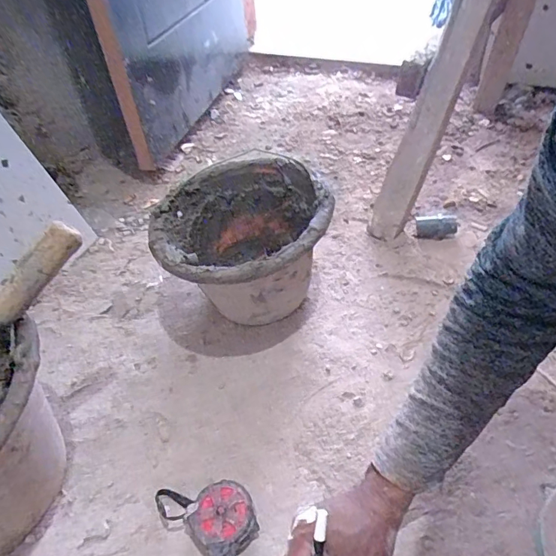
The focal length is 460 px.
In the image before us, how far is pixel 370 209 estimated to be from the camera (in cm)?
88.2

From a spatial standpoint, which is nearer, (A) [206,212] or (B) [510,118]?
(A) [206,212]

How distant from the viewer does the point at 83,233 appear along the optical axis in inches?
34.01

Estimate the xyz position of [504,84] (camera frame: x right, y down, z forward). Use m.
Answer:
(0.555, -0.474, 1.119)

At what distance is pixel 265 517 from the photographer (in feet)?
1.61

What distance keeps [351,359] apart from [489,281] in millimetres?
270

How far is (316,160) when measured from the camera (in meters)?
1.03

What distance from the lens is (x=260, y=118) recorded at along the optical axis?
1.23 meters

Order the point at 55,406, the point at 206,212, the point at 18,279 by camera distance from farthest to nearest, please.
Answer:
the point at 206,212 > the point at 55,406 > the point at 18,279

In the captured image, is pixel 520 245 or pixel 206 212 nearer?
pixel 520 245

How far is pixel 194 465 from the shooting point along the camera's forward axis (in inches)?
21.38

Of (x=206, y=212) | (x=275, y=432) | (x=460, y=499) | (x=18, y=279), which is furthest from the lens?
(x=206, y=212)

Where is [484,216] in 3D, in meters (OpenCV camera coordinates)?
(0.378, -0.112, 0.834)

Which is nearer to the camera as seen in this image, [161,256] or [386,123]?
[161,256]

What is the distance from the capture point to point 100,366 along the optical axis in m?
0.67

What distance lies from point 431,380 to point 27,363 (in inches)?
14.72

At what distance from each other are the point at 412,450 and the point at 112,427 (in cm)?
38.1

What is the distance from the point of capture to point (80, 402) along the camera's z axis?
62.2 cm

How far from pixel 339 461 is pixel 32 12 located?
0.87 m

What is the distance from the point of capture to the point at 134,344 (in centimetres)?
68.9

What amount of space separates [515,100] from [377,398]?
954mm

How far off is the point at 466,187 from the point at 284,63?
2.957ft

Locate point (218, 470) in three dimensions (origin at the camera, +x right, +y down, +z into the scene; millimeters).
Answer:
(-69, 226, 534)
